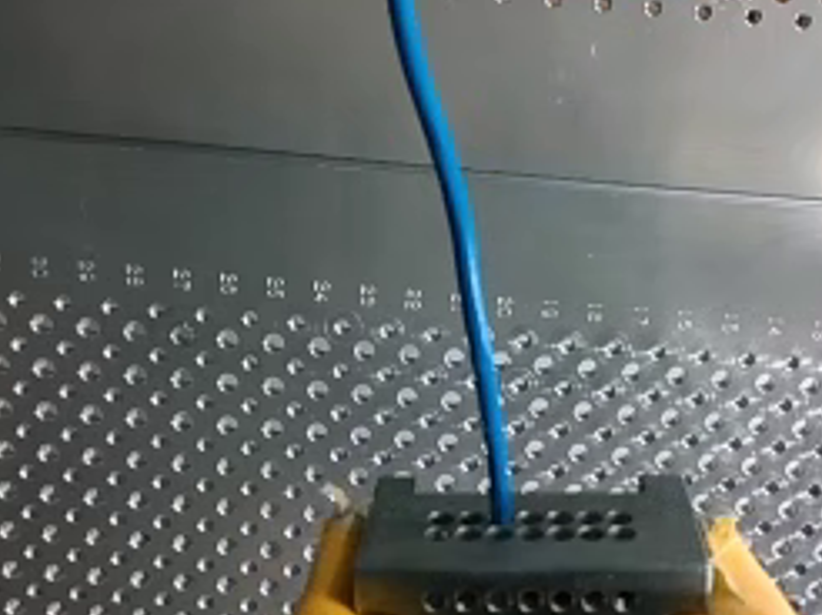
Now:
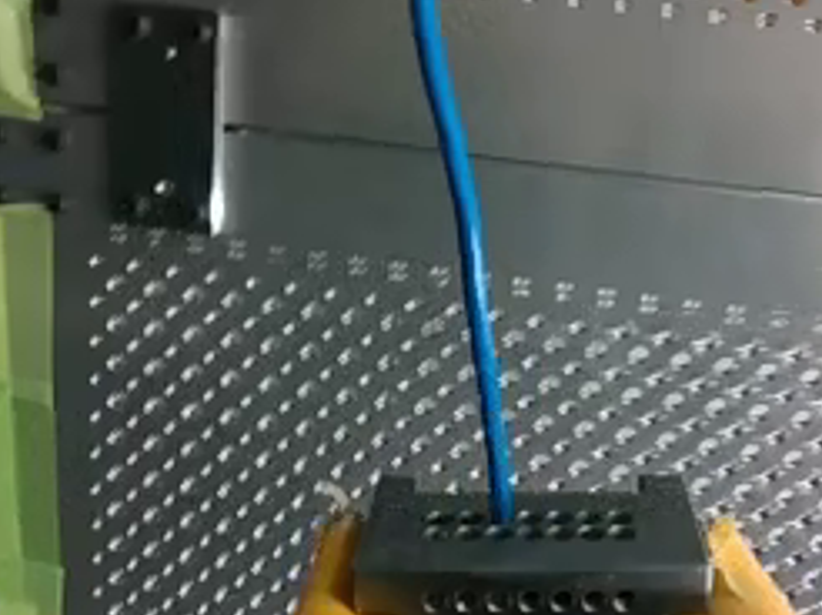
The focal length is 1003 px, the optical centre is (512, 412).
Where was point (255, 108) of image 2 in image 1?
out of view
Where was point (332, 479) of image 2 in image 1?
[85, 507]
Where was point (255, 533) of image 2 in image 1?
[4, 571]
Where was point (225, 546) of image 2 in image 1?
out of view
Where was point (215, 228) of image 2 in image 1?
out of view
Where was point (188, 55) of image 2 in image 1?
out of view
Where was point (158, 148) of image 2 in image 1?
out of view
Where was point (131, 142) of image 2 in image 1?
out of view
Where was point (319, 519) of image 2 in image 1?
[75, 551]
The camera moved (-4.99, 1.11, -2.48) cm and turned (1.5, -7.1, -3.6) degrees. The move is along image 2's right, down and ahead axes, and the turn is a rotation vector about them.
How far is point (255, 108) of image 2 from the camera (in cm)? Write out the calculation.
Same point in image 1: out of view, so can't triangulate
Estimated depth ≈ 46.5 cm
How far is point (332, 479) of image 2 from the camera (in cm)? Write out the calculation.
Same point in image 1: (85, 507)
Lens distortion: small
Without the rotation = (85, 507) rotated by (-1.5, 7.1, 3.6) degrees = (219, 507)
Parallax in x = 219 - 332 = -113 px
Pixels from centre = 219 - 512 = -293 px
Depth = (focal length × move right - pixels from centre × move ahead) / parallax = (1003 × (-4.99) - (-293) × (-2.48)) / (-113) = (-5004.97 - 726.64) / (-113) = -5731.61 / (-113) = 50.7 cm
